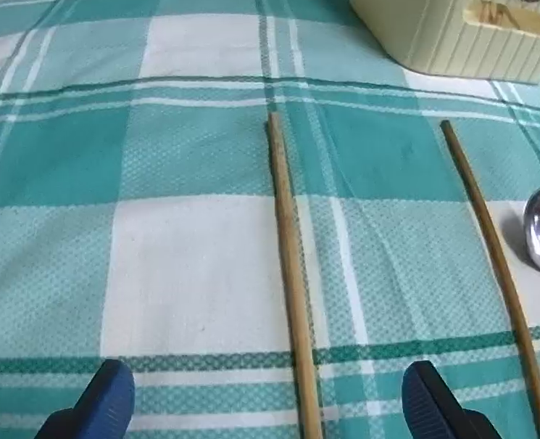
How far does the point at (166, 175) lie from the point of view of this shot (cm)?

21.3 cm

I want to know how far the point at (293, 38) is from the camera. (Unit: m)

0.304 m

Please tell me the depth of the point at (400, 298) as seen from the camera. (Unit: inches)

7.2 in

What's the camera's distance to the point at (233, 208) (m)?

0.204 m

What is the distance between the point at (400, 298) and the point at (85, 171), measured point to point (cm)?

16.0 cm

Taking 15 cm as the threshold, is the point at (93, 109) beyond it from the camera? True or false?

True

